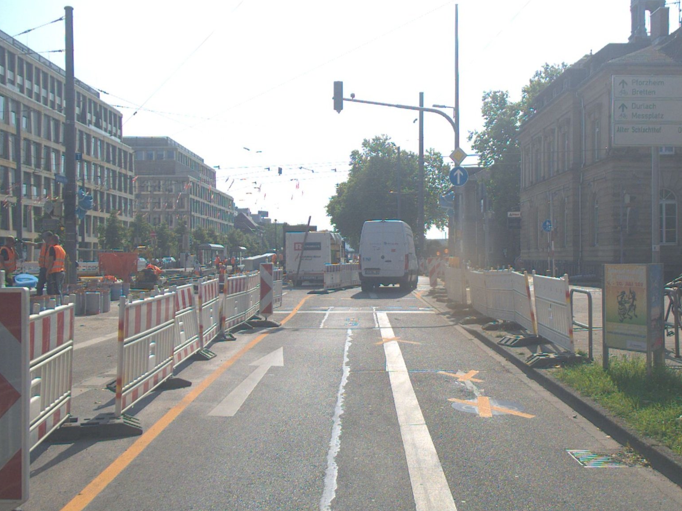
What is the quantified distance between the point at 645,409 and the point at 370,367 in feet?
13.4

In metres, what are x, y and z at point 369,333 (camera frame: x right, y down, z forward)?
(0.54, 1.39, 13.45)

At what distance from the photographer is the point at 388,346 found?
11453 mm

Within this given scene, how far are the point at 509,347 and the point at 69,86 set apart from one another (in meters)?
17.2

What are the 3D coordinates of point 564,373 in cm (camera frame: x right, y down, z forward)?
(254, 128, 807)

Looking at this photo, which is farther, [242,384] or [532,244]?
[532,244]

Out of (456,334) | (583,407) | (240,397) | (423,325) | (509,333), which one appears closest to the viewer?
(583,407)

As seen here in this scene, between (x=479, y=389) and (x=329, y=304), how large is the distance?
1305cm

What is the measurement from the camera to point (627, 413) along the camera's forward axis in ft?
20.3

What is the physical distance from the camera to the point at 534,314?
11.4 m

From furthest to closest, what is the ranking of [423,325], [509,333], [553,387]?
[423,325]
[509,333]
[553,387]

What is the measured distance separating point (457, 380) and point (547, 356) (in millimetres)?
1402

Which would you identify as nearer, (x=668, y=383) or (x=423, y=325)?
(x=668, y=383)

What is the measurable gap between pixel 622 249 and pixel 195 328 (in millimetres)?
27751

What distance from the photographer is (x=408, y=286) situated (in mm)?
27731

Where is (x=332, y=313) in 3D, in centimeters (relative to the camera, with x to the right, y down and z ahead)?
(-21, 138, 1787)

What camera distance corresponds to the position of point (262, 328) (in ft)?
48.5

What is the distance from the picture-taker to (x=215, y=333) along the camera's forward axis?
11.8 metres

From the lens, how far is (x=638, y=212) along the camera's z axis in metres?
32.9

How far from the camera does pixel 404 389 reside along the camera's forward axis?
25.7 ft

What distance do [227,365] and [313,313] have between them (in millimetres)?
8306

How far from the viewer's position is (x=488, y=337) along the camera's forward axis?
1225 centimetres
